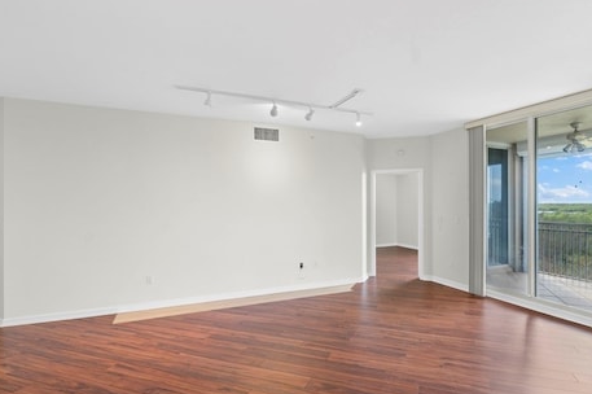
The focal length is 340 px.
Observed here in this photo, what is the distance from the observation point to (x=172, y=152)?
16.7ft

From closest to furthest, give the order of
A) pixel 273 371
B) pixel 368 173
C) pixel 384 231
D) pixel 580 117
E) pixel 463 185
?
pixel 273 371, pixel 580 117, pixel 463 185, pixel 368 173, pixel 384 231

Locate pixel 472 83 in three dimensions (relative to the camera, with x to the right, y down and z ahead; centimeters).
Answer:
(187, -119, 340)

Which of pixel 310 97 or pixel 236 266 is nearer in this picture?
pixel 310 97

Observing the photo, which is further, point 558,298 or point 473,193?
point 473,193

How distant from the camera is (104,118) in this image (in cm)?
481

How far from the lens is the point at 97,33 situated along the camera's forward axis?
2.68 meters

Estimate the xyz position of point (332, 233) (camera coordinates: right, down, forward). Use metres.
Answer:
(0.68, 0.66, 6.00)

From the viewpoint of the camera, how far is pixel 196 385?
110 inches

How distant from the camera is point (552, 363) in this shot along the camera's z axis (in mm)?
2782

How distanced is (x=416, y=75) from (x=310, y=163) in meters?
2.84

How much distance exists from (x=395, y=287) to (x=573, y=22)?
4513mm

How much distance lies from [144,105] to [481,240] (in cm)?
515

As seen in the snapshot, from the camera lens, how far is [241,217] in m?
5.43

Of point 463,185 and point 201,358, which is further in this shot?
point 463,185

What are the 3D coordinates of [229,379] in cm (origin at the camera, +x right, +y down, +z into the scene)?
(-52, 150, 287)

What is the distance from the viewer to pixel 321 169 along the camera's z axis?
233 inches

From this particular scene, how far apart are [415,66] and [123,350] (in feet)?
12.8

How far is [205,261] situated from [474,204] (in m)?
4.21

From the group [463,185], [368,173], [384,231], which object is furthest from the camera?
[384,231]

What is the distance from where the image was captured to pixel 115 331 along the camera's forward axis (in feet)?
13.5

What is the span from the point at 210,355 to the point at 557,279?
14.3 feet

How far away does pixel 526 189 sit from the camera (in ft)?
14.4
